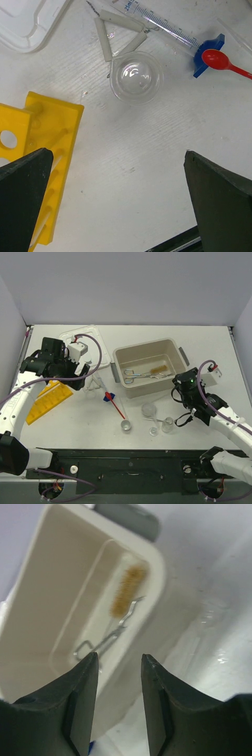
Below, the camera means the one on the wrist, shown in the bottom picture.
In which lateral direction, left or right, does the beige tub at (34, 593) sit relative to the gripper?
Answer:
Left.
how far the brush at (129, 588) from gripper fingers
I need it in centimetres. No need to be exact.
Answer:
23 centimetres.
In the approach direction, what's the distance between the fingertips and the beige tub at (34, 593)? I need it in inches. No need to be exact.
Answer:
7 inches.
